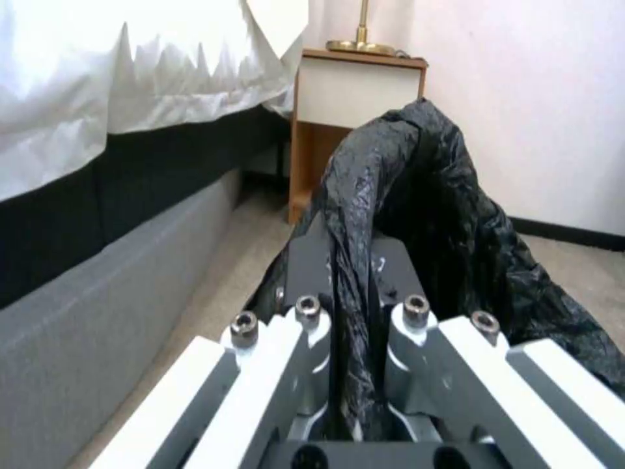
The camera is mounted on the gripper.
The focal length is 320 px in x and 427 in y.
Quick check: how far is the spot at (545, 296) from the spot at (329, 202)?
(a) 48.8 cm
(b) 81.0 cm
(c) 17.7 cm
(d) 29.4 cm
(c)
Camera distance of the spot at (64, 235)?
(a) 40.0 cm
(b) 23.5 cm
(a)
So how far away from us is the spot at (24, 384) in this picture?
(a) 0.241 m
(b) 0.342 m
(b)
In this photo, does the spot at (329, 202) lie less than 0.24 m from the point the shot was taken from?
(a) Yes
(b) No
(a)
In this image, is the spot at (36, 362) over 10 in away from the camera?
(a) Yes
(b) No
(a)
